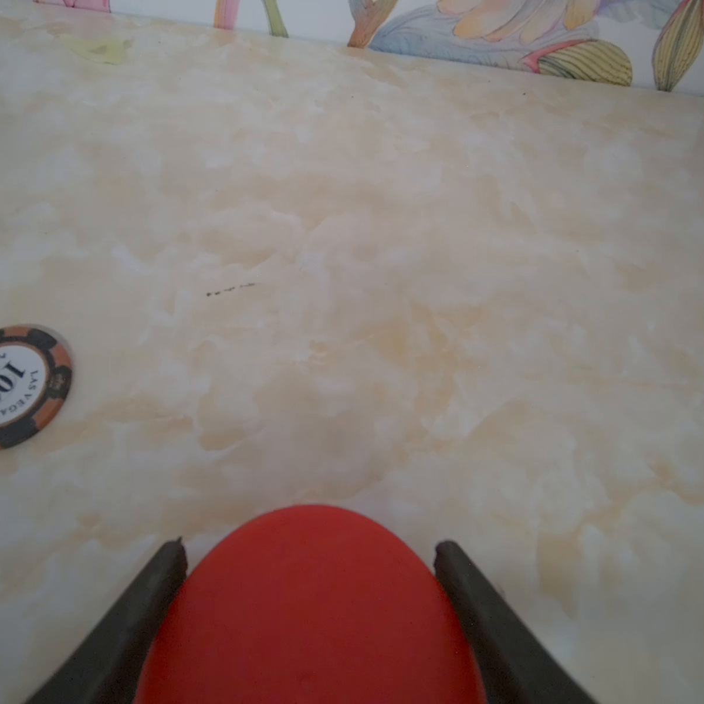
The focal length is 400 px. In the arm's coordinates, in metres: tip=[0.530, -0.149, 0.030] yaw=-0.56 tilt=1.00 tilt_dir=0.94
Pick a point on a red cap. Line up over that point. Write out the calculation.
Red cap: at (308, 610)
Spot straight below the gripper: (312, 566)
Error right in the picture ~ -0.002 m
Error up in the picture ~ -0.007 m
Picture right, in the arm's axes = (cos(yaw), sin(yaw)) = (cos(-0.56), sin(-0.56)) = (0.847, -0.531)
Picture up, in the arm's axes = (-sin(yaw), cos(yaw)) = (0.531, 0.847)
Move = error right * picture right + error up * picture up = -0.002 * (0.847, -0.531) + (-0.007) * (0.531, 0.847) = (-0.005, -0.005) m
Target = tip + move = (0.530, -0.149) + (-0.005, -0.005) = (0.525, -0.154) m
Length of the move = sqrt((-0.005)**2 + (-0.005)**2) = 0.007 m
Lined up already (within 0.02 m)? 0.007 < 0.02, so yes
